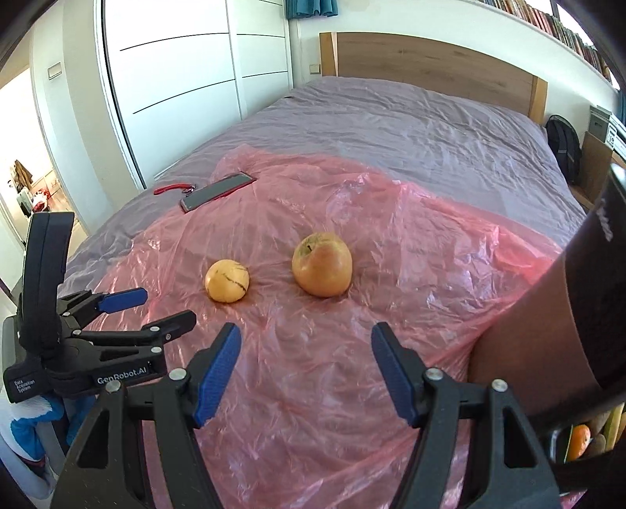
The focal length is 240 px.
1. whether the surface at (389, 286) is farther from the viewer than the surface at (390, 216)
no
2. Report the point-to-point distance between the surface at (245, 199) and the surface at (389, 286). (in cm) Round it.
28 centimeters
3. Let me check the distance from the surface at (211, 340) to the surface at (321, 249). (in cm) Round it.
15 centimeters
